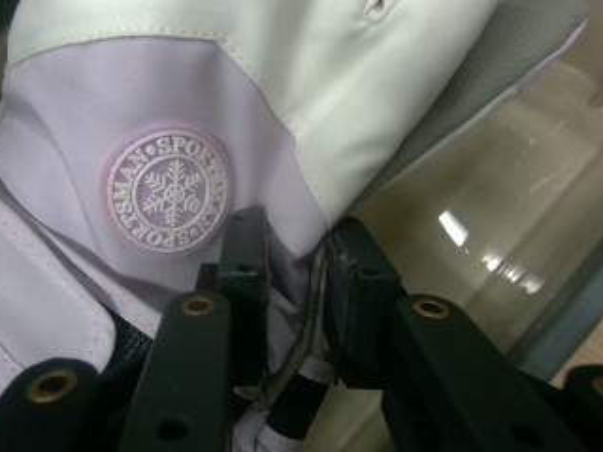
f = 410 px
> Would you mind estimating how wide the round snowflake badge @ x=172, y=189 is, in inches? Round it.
I'd estimate 1 inch.
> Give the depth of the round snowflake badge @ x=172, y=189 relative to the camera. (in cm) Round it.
It's about 9 centimeters away.
